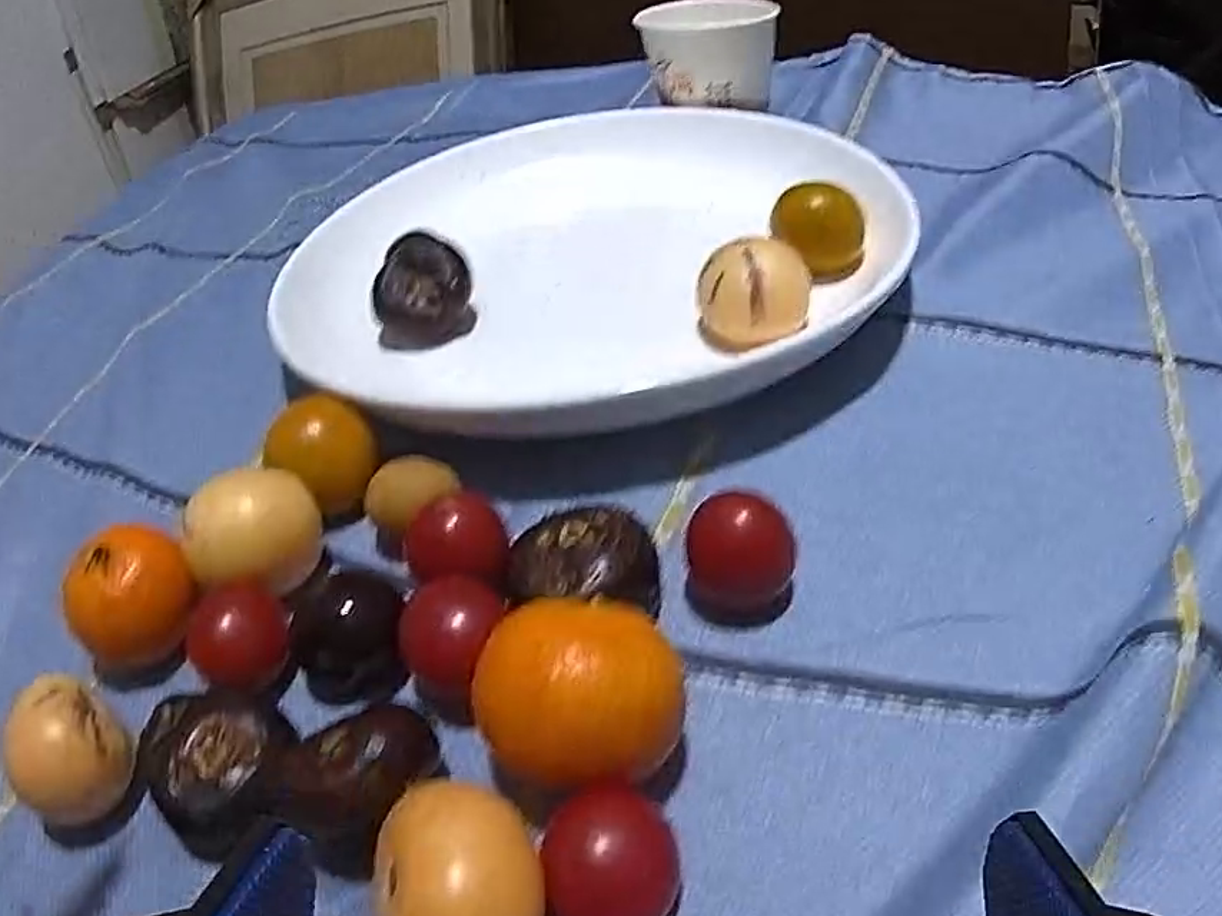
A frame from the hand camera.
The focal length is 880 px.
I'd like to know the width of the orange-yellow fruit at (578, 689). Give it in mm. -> 44mm
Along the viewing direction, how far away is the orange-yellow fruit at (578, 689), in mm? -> 173mm
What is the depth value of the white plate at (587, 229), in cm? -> 37.5cm
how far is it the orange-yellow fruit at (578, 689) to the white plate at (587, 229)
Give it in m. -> 0.271m
